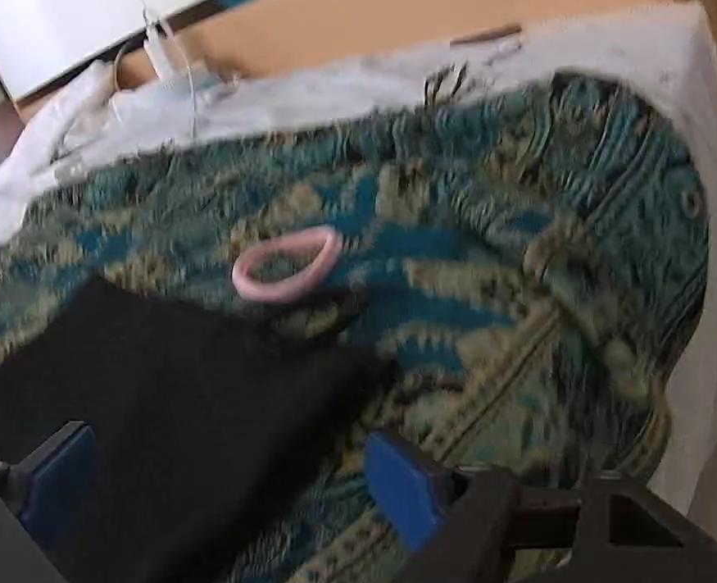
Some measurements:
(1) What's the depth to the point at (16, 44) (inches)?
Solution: The camera is 47 in from the point at (16, 44).
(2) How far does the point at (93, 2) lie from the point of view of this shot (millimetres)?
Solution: That's 945 mm.
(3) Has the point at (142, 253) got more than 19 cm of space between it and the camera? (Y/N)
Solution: Y
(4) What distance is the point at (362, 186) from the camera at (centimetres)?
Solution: 30 cm.
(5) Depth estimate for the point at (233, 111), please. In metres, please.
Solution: Roughly 0.64 m.
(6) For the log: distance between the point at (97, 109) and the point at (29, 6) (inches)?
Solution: It's about 16 in.
